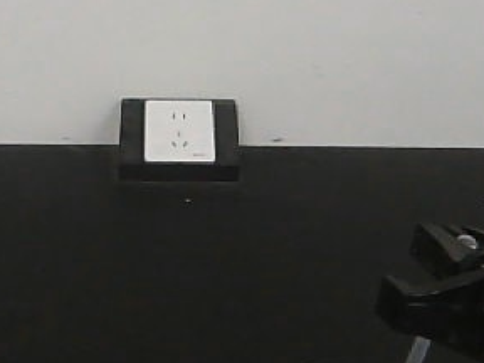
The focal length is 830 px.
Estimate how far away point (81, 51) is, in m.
1.03
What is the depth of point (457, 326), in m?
0.42
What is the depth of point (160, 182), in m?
0.99
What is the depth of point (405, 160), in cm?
104.7
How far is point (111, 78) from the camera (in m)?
1.04
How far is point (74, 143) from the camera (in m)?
1.08
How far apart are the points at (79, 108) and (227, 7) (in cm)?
23.0
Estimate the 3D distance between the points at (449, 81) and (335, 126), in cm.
15.3
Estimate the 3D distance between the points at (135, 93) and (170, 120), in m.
0.07
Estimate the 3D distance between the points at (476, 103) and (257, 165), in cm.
29.7
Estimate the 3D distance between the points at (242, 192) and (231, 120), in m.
0.10
